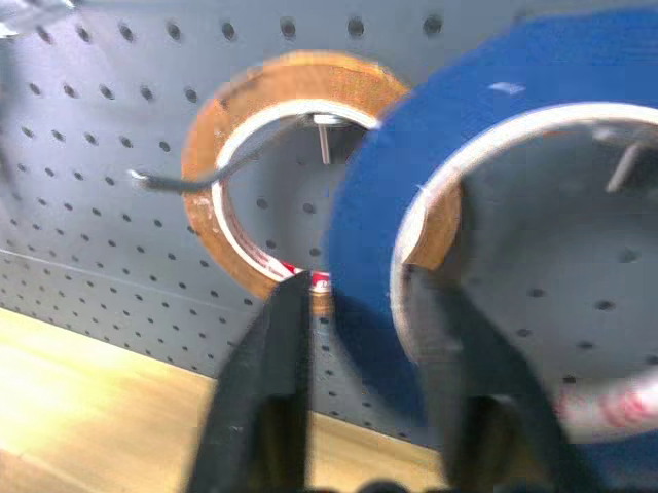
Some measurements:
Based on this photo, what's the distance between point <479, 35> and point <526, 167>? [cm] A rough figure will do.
~5 cm
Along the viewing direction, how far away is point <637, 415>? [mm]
~115 mm
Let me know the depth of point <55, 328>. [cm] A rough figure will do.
~38 cm
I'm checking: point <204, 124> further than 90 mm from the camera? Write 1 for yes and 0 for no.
1
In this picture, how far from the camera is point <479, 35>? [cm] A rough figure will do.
~12 cm
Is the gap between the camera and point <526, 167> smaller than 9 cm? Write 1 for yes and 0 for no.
0
